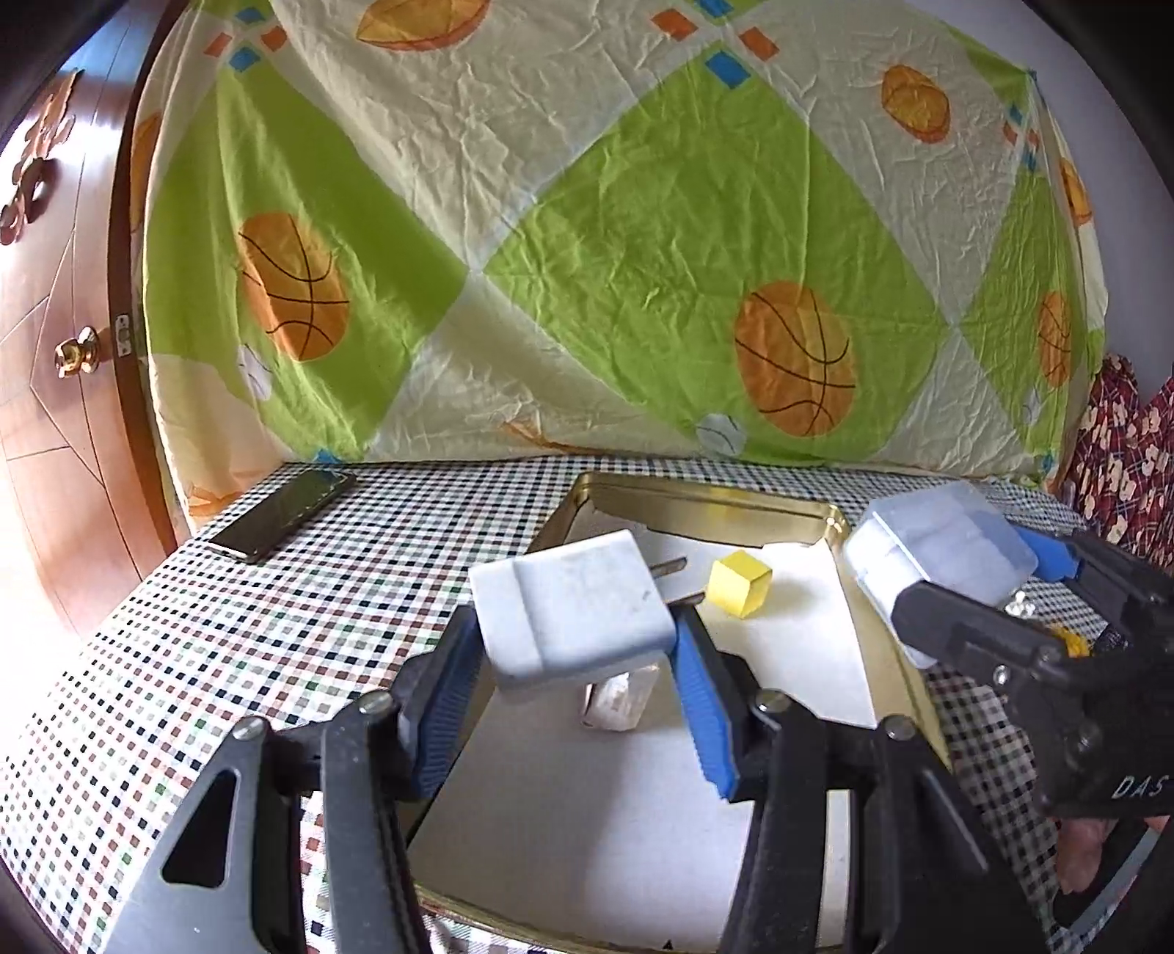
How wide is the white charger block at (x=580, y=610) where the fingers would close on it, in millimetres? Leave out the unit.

46

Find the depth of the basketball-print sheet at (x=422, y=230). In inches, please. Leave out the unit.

13.7

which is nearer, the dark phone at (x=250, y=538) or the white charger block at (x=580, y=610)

white charger block

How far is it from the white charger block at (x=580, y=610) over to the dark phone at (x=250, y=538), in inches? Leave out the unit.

13.3

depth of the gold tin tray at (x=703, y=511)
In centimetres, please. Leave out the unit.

32.1

